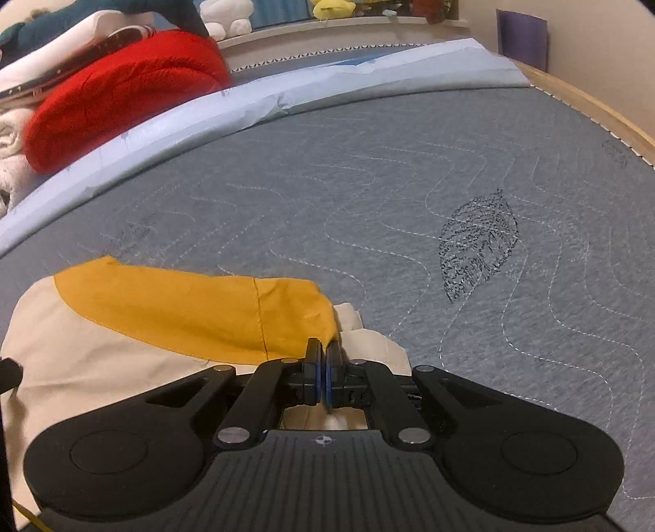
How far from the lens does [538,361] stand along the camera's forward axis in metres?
0.19

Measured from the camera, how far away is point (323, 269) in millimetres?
284

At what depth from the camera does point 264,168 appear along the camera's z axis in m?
0.42

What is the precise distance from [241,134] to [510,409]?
1.972 ft

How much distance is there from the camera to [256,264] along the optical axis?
299 mm

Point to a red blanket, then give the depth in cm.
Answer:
(123, 90), 50.2 cm

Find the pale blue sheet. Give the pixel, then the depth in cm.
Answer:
[287,90], 58.1 cm

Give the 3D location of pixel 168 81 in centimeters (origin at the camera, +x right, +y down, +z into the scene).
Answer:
(-37.2, -45.5, 53.6)

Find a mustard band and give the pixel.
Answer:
[193, 315]

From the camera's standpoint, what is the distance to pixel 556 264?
24.9 centimetres

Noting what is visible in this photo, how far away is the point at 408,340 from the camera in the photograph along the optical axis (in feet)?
0.75

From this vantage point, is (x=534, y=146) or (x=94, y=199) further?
(x=94, y=199)

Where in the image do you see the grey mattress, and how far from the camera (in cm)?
(450, 172), 36.5 cm

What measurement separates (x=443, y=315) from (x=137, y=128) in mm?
739

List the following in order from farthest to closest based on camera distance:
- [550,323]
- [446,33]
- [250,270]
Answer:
[446,33] → [250,270] → [550,323]

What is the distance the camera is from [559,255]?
0.26 m

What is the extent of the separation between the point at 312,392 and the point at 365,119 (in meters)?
0.52

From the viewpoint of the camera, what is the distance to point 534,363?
0.636 feet

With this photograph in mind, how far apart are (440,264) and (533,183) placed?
222 mm

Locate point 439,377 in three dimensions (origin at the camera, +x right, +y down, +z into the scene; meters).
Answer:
(0.035, 0.031, 0.086)

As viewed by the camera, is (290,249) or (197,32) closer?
(290,249)
